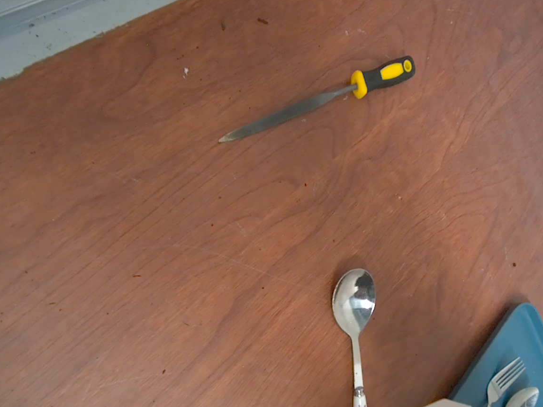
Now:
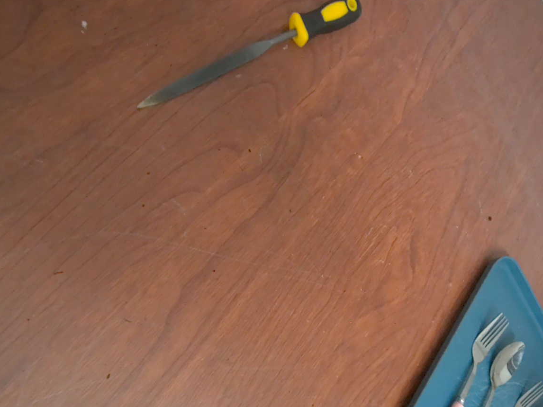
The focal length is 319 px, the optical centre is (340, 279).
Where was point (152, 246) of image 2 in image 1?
[215, 261]
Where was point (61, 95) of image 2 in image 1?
[161, 127]
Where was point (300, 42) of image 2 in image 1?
[359, 95]
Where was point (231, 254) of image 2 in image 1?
[279, 274]
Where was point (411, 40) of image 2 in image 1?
[455, 97]
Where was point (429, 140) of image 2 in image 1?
[463, 187]
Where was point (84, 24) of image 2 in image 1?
[185, 70]
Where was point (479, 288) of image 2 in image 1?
[499, 331]
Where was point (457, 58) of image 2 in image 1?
[495, 115]
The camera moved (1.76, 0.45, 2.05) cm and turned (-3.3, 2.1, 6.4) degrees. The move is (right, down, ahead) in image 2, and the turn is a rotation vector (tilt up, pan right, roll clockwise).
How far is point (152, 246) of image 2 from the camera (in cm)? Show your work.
Same point in image 1: (215, 261)
Lens distortion: small
Without the rotation = (215, 261) rotated by (3.3, -2.1, -6.4) degrees = (199, 257)
Parallax in x = 199 - 152 = 47 px
Pixels from centre = 199 - 340 = -141 px
Depth = (focal length × move right - pixels from centre × move ahead) / parallax = (319 × 1.76 - (-141) × 2.05) / 47 = (561.44 - (-289.05)) / 47 = 850.49 / 47 = 18.1 cm
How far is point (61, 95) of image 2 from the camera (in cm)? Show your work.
Same point in image 1: (161, 127)
Lens distortion: small, but non-square pixels can throw off triangulation
Depth by eye ≈ 16.0 cm
